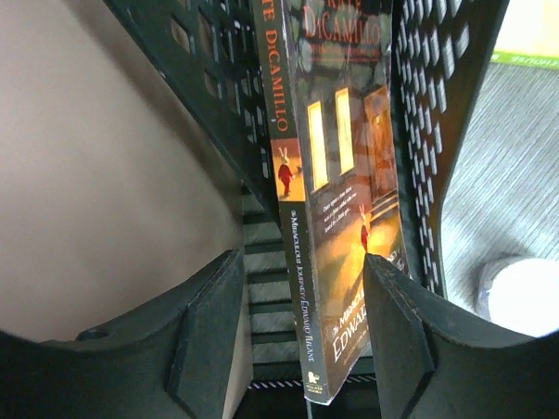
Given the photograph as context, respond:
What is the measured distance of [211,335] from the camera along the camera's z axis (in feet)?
0.34

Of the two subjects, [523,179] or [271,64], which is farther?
[523,179]

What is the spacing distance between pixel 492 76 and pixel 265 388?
0.29 m

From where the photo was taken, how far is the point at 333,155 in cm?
18.3

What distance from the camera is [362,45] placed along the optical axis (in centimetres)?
21.1

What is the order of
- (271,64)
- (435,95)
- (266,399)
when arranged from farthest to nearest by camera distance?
(266,399) → (435,95) → (271,64)

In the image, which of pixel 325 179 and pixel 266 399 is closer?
pixel 325 179

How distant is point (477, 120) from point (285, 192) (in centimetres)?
20.5

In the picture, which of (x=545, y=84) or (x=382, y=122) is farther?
(x=545, y=84)

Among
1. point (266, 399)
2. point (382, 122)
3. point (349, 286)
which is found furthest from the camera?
point (266, 399)

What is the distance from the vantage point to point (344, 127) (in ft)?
0.64

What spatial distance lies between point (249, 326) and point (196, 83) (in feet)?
0.79

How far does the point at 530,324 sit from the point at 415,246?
0.09 m

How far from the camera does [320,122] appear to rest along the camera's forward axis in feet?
0.56

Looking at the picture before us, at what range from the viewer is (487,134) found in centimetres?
29.0

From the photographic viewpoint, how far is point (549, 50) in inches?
10.29

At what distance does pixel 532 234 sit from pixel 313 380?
0.20 metres

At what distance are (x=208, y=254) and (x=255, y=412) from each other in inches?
4.85

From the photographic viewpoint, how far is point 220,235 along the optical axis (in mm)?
263

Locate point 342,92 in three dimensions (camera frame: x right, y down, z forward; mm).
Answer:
(31, -56, 191)

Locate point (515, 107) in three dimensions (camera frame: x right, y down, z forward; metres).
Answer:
(0.177, -0.077, 0.286)

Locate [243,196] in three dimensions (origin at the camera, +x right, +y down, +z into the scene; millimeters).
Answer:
(-28, -10, 327)

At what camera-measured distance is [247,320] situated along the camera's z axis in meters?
0.32
